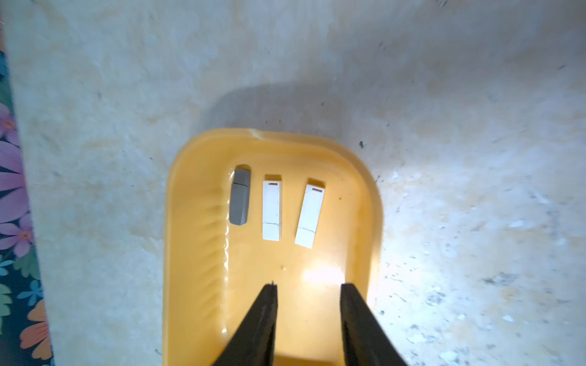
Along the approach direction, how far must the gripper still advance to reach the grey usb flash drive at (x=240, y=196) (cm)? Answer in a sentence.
Ignoring sideways offset, the grey usb flash drive at (x=240, y=196) is ahead of the fingertips along the gripper's pointing direction by 10.6 centimeters.
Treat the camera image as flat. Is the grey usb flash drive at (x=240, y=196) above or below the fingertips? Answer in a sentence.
In the camera image, the grey usb flash drive at (x=240, y=196) is above the fingertips.
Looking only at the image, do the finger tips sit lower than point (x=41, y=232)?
Yes.
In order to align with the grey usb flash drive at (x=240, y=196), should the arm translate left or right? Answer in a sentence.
The lateral correction needed for the grey usb flash drive at (x=240, y=196) is to the left.
